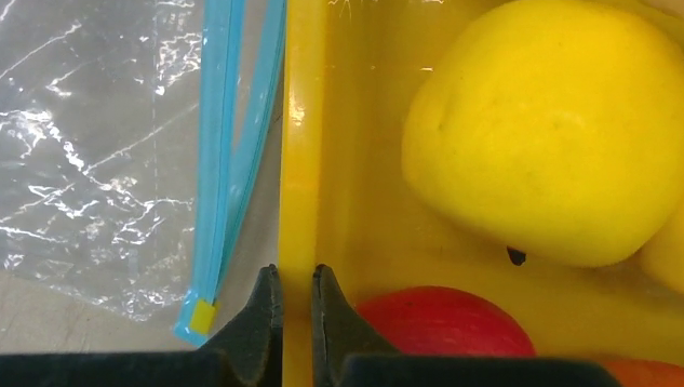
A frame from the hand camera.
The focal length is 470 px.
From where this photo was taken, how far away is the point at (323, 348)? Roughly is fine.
Looking through the camera, the point at (323, 348) is about 8 cm away.
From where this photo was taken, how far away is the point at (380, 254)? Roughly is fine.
Looking through the camera, the point at (380, 254) is about 19 cm away.
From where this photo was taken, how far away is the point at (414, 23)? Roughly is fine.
Looking through the camera, the point at (414, 23) is about 18 cm away.
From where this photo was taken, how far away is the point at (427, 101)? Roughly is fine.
Looking through the camera, the point at (427, 101) is about 14 cm away.
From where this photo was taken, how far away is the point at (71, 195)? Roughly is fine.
Looking through the camera, the point at (71, 195) is about 22 cm away.
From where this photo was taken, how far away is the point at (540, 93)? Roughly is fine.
Looking through the camera, the point at (540, 93) is about 12 cm away.
